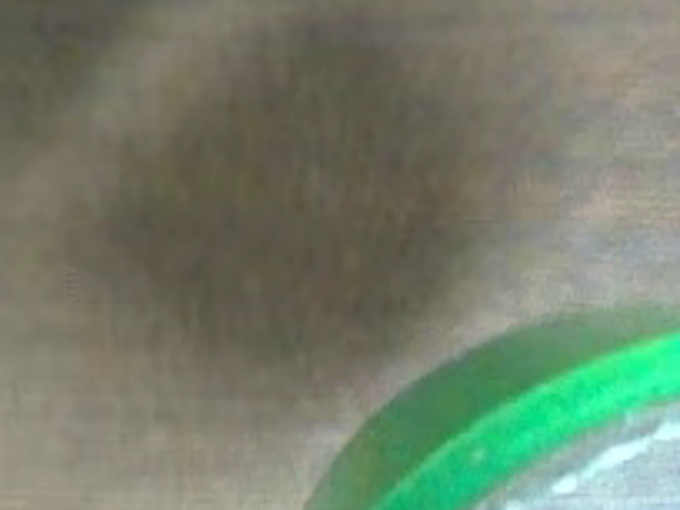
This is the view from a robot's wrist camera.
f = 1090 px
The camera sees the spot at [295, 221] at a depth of 7.8 in.
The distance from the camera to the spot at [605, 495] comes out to 8.0 in.
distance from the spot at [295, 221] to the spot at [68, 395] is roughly 2.1 in
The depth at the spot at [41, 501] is 7.8 in.
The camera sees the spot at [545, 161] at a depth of 7.9 in.
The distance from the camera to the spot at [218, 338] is 7.8 in.
